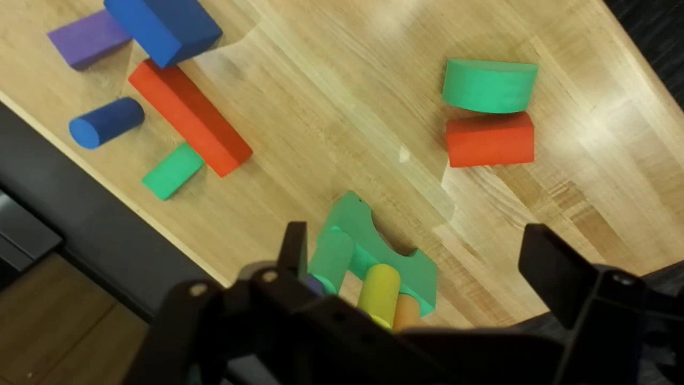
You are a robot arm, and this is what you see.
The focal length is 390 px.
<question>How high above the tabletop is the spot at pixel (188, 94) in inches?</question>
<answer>0.7</answer>
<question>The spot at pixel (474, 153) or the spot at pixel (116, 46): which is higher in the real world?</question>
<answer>spot at pixel (474, 153)</answer>
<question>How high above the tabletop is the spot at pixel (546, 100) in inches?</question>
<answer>0.0</answer>
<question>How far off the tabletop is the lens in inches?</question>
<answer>15.7</answer>
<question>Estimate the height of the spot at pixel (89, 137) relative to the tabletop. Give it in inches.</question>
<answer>3.1</answer>
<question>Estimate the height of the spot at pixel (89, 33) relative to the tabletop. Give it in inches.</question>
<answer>1.1</answer>
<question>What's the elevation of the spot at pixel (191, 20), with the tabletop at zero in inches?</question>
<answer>1.3</answer>
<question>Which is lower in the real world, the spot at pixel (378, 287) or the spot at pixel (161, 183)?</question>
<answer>spot at pixel (161, 183)</answer>
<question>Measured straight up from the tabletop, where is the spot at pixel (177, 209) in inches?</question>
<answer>0.0</answer>
